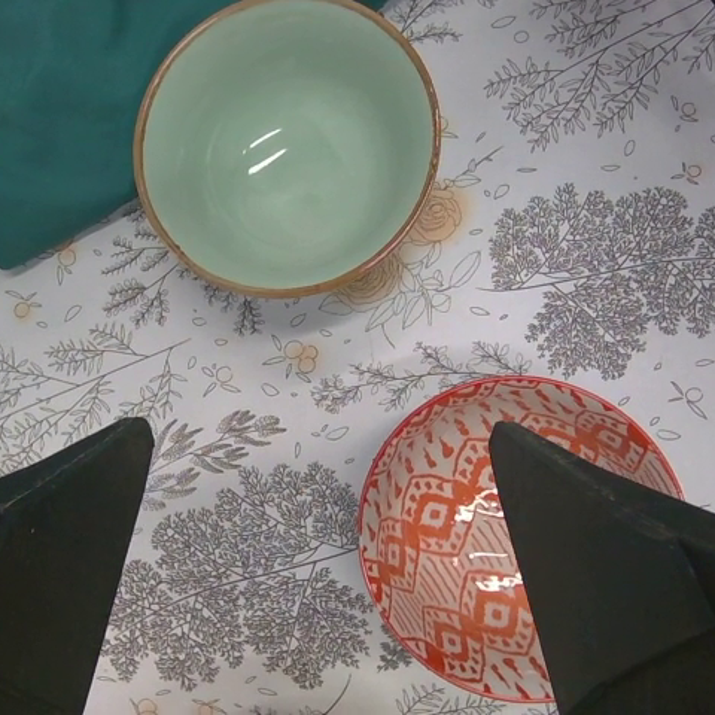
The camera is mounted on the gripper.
Operator: How far sideways must you move the gripper to be aligned with the red-patterned bowl at pixel column 441, row 572? A rough figure will do. Use a full sentence.
Robot: Centering the tool tip on the red-patterned bowl at pixel column 441, row 572 calls for a sideways translation of 0.05 meters right.
Operator: How far forward of the tool tip is the red-patterned bowl at pixel column 441, row 572, along the tool axis? A rough figure will do. Use a full sentence.
Robot: Projected onto the approach axis, the distance from the fingertips to the red-patterned bowl at pixel column 441, row 572 comes to 0.01 meters.
Operator: How far is the fingertip position from the teal cloth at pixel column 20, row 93? A rough figure will do. Use a full sentence.
Robot: The teal cloth is located 0.23 meters from the end effector's fingertips.
Operator: Distance between end-effector fingertips and the pale green bowl at pixel column 288, row 127? A rough figure will do. Use a full sentence.
Robot: The straight-line distance between the gripper tips and the pale green bowl at pixel column 288, row 127 is 0.16 meters.
